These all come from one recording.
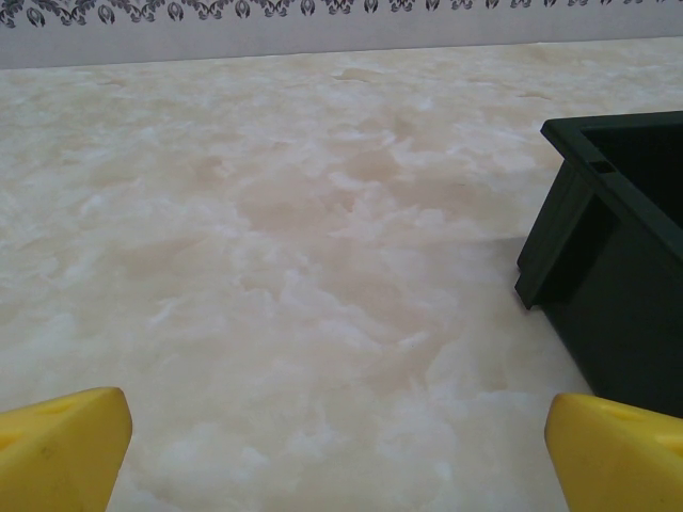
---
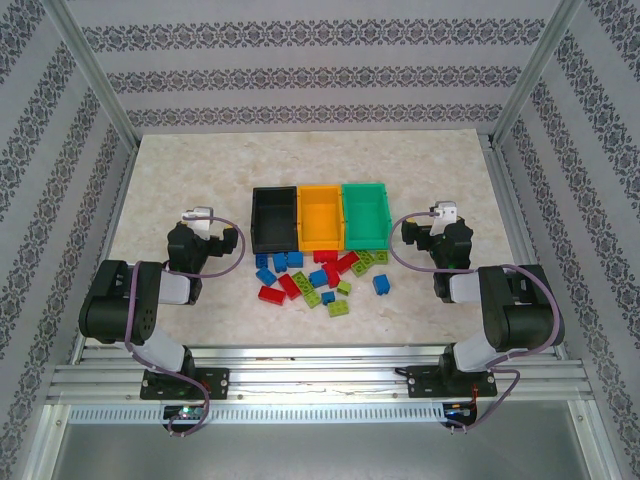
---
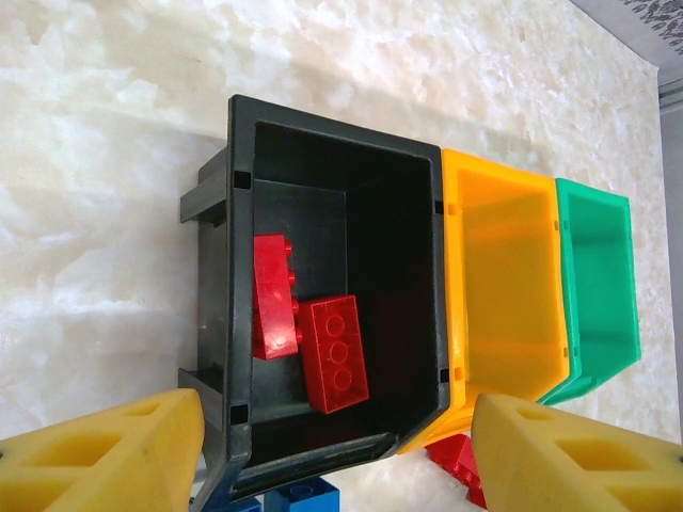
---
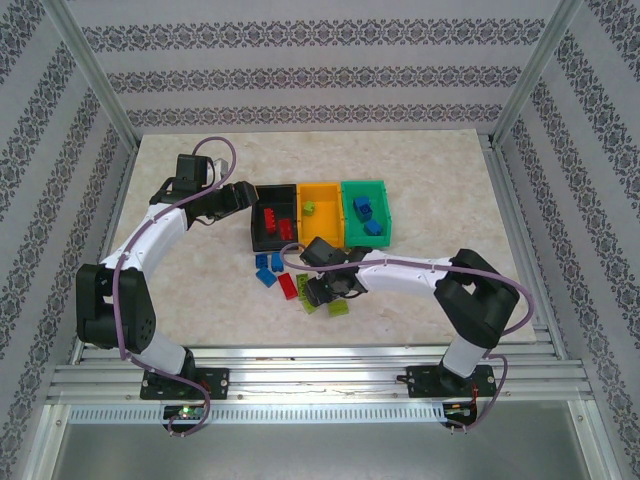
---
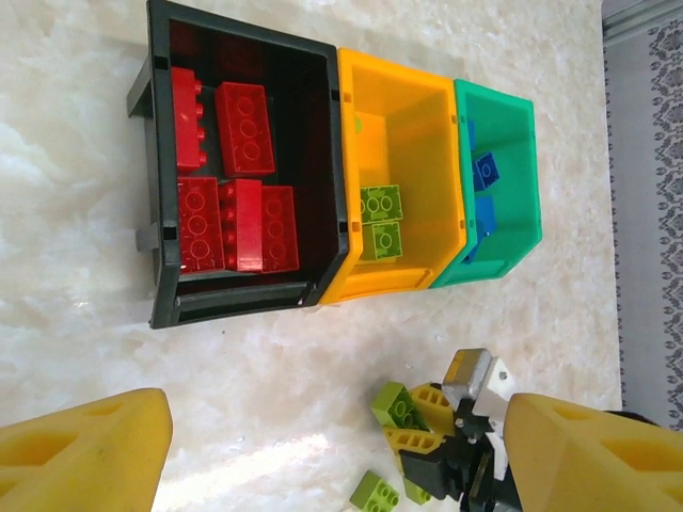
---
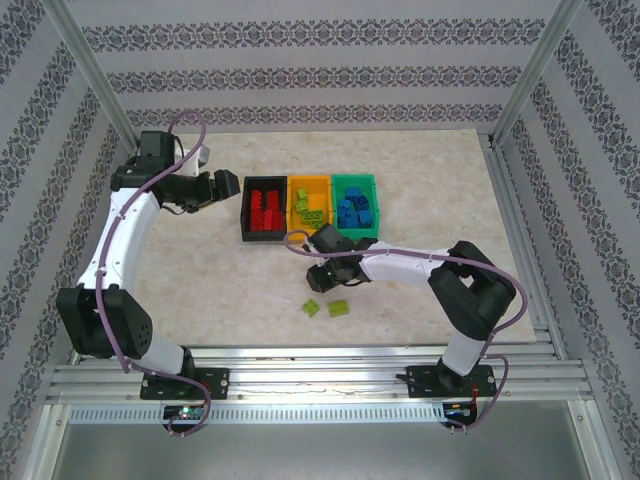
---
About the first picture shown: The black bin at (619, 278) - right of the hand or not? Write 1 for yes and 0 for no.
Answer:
1
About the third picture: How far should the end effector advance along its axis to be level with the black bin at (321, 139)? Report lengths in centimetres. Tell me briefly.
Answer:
About 12.8cm along the axis.
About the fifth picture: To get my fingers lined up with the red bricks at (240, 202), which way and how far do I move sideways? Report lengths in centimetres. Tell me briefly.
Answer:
Looks like 6.6cm left.
